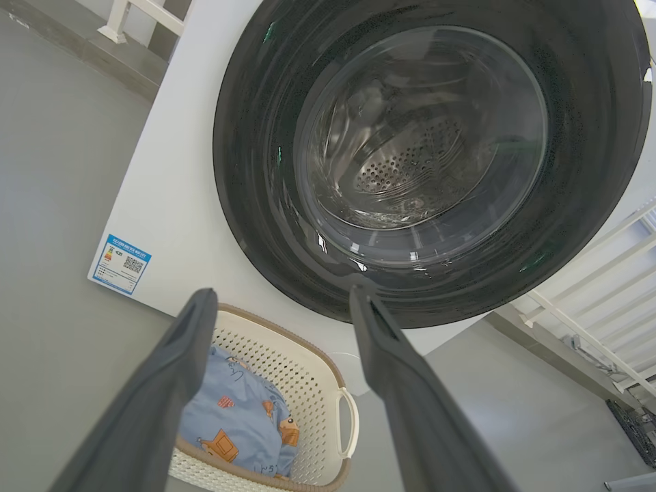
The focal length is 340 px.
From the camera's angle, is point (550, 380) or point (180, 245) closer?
point (180, 245)

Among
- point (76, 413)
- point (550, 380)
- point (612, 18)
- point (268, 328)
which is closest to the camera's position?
point (612, 18)

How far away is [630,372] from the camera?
6.386 ft

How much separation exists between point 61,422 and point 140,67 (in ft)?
3.130

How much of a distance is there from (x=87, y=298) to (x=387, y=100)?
532 millimetres

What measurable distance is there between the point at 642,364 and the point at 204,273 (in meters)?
2.422

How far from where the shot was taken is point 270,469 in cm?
44.6

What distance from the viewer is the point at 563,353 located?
177.6 centimetres

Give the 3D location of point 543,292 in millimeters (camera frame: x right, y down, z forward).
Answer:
(968, 208, 1615)

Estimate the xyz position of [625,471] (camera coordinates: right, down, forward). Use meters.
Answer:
(1.299, 0.984, 1.539)

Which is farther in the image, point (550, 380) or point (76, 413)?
point (550, 380)

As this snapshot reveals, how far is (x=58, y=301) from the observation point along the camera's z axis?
469 millimetres

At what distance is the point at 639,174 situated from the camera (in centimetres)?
44.7

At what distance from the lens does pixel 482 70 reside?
0.378 meters

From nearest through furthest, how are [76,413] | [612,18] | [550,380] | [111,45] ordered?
1. [612,18]
2. [76,413]
3. [111,45]
4. [550,380]

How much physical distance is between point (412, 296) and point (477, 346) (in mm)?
1052

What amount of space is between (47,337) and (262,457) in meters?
0.340

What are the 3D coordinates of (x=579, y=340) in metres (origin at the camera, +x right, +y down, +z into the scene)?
(1.278, 0.484, 1.833)

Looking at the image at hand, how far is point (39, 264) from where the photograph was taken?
0.482 meters

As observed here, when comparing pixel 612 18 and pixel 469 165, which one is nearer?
pixel 612 18

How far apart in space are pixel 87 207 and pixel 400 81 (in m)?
0.604

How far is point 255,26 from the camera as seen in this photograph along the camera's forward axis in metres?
0.297

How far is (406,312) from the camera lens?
51.3 centimetres
